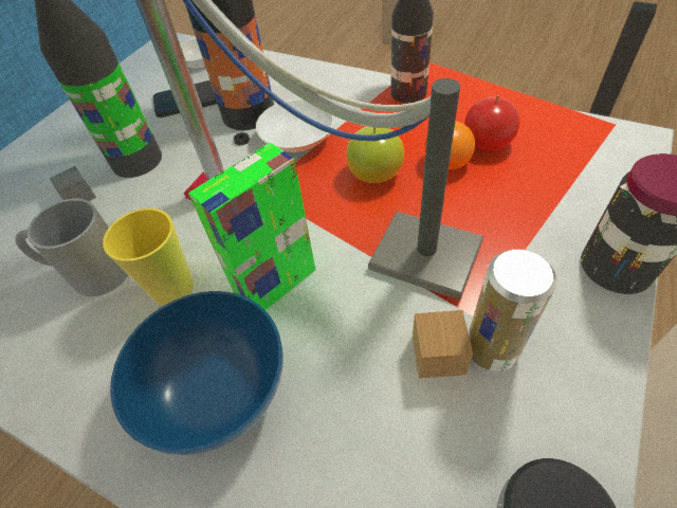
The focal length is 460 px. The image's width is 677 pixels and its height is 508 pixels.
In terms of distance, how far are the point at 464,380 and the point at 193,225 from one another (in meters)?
0.388

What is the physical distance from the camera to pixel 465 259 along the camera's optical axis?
527mm

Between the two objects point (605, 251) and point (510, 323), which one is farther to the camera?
point (605, 251)

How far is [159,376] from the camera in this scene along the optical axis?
0.465 metres

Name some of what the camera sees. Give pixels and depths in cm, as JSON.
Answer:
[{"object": "bowl", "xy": [291, 127], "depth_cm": 72.1}, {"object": "cup", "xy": [156, 267], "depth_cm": 47.3}, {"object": "block", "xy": [72, 185], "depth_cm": 62.8}]

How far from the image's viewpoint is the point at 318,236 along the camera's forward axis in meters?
0.585

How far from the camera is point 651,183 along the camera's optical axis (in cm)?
41.2

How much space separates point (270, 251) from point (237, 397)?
148 mm

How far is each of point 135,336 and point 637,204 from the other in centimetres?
48.4

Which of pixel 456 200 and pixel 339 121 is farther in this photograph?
pixel 339 121

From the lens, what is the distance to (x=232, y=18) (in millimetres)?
602

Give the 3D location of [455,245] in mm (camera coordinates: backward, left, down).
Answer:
(-541, -136, -10)

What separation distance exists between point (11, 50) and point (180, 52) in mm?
427

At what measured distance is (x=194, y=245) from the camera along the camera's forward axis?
0.592m

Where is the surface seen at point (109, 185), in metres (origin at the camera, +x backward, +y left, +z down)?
(-0.675, 0.333, -0.099)

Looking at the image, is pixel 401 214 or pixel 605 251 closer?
pixel 605 251

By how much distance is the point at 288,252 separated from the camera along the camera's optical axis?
492mm

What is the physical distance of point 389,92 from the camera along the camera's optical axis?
30.16 inches
